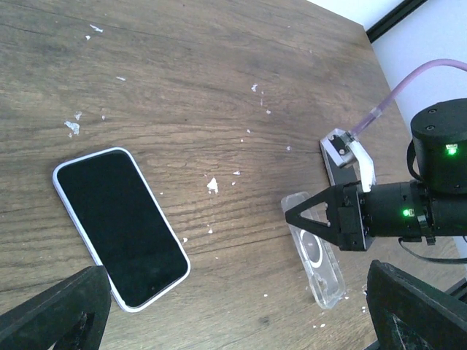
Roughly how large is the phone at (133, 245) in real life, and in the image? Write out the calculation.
Real size ≈ 15.1 cm
Opposite edges: (84, 156), (161, 295)
Size in the image = √((161 − 84)² + (295 − 156)²) = 159 px
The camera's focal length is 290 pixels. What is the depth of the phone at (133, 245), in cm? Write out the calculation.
Distance = focal length × real size ÷ size in the image = 290 × 15.1 ÷ 159 = 27.5 cm
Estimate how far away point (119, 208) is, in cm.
27.4
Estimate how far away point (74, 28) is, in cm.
32.6
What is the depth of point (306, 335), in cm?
35.2
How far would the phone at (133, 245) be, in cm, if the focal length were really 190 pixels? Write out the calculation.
Distance = focal length × real size ÷ size in the image = 190 × 15.1 ÷ 159 = 18.0 cm
